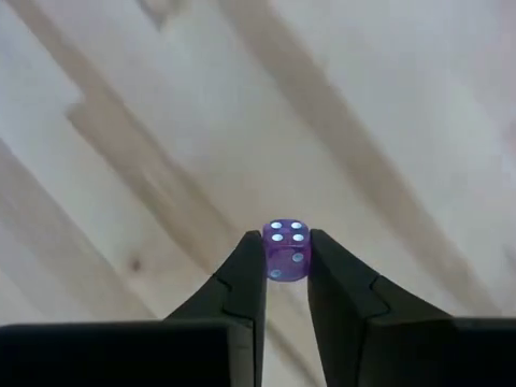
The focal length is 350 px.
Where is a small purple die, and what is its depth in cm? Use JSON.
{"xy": [286, 251], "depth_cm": 9.6}
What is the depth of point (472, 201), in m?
0.157
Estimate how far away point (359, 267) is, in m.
0.080
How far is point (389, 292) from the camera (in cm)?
6.7
